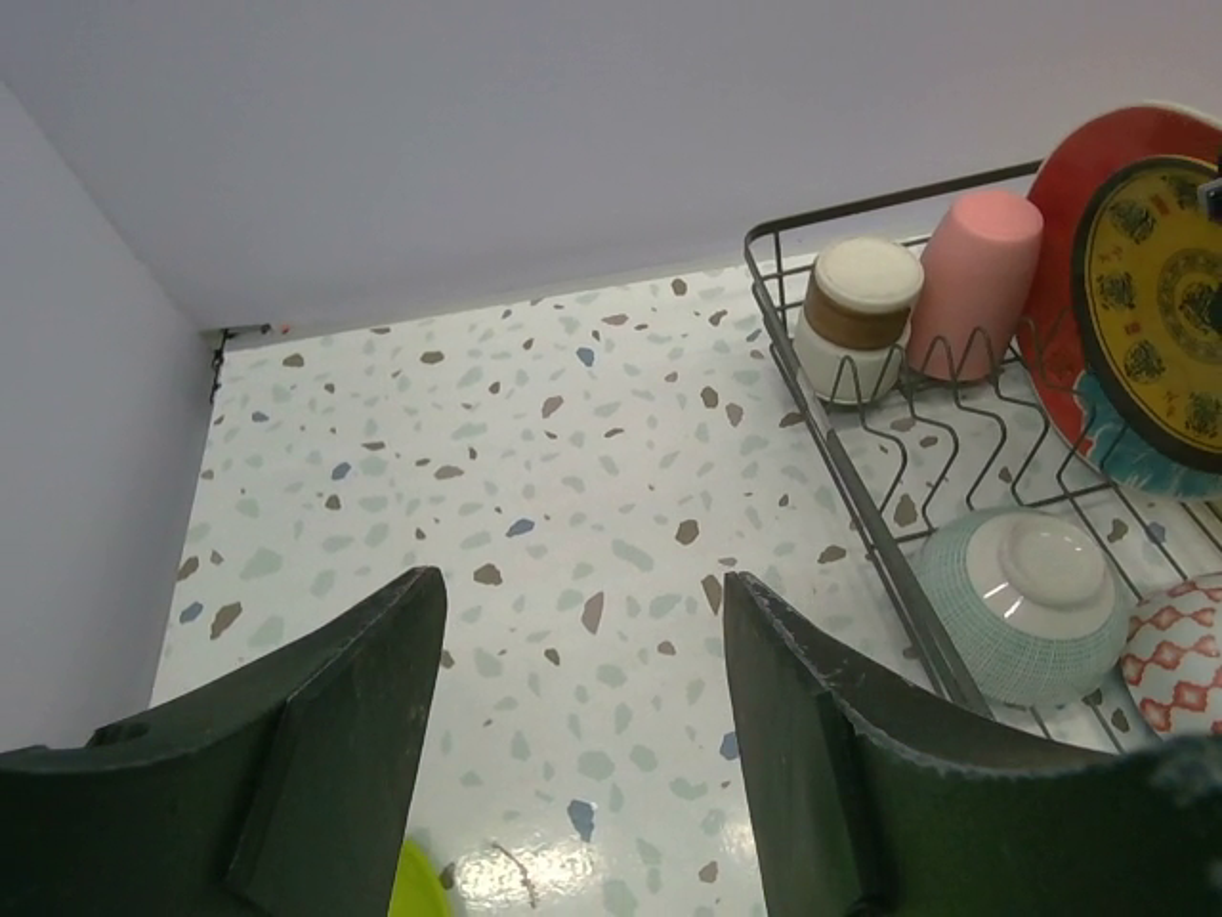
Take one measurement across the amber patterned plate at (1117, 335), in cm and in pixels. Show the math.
Actual size ≈ 21.0 cm
Opposite edges: (1120, 111), (1120, 482)
Size in pixels = 482 - 111 = 371 px
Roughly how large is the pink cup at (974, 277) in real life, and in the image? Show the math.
Actual size ≈ 11.9 cm
Opposite edges: (949, 379), (996, 190)
Size in pixels = √((996 - 949)² + (379 - 190)²) = 195 px
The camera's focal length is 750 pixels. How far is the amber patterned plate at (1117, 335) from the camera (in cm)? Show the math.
Distance = focal length · actual size / size in pixels = 750 · 21.0 / 371 = 42.5 cm
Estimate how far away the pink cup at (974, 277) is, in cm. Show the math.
Distance = focal length · actual size / size in pixels = 750 · 11.9 / 195 = 45.8 cm
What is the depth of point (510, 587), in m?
0.472
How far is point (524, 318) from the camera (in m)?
0.608
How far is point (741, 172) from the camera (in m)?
0.593
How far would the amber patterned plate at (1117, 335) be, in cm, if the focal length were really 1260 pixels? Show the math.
Distance = focal length · actual size / size in pixels = 1260 · 21.0 / 371 = 71.3 cm
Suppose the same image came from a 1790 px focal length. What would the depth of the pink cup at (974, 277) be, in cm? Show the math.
Distance = focal length · actual size / size in pixels = 1790 · 11.9 / 195 = 109.2 cm
